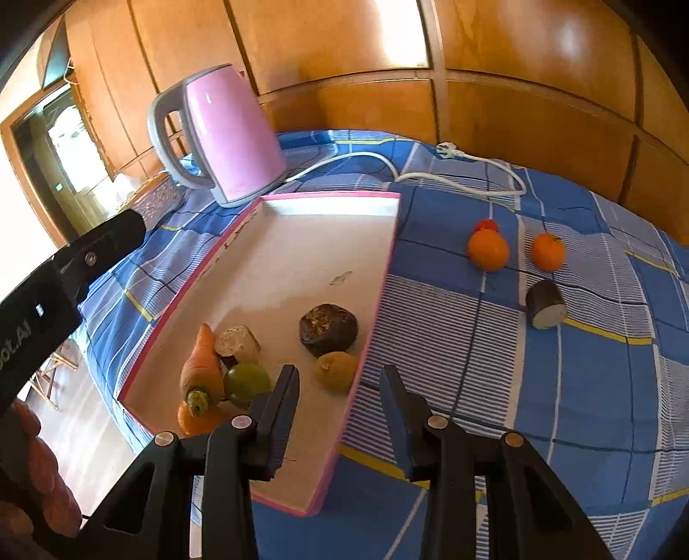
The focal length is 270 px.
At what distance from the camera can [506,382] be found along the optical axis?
5.84 inches

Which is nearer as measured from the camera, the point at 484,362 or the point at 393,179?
the point at 484,362

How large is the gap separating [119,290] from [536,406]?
55.9 centimetres

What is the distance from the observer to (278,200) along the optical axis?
12.31 inches

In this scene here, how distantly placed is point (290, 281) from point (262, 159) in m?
0.239

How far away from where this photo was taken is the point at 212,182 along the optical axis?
35.0 centimetres

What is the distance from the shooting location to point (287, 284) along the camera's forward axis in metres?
0.241

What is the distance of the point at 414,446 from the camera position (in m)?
0.069

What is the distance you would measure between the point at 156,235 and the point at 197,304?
1.083 feet

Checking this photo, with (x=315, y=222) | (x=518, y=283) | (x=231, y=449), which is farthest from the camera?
(x=315, y=222)

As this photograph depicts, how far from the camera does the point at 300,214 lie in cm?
31.5

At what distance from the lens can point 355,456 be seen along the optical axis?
0.455ft

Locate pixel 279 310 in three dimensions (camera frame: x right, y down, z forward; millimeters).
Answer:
(-51, 9, 222)

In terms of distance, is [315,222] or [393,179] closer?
[315,222]

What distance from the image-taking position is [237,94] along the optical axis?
276 millimetres

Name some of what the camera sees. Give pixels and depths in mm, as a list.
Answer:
- carrot [200,366]: 142 mm
- pink kettle [219,134]: 297 mm
- red fruit [487,225]: 219 mm
- pink-rimmed white tray [301,241]: 279 mm
- yellowish fruit [335,371]: 155 mm
- green fruit [246,381]: 153 mm

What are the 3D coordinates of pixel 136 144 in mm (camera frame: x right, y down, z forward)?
(-798, -615, 671)

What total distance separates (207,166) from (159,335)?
271 mm
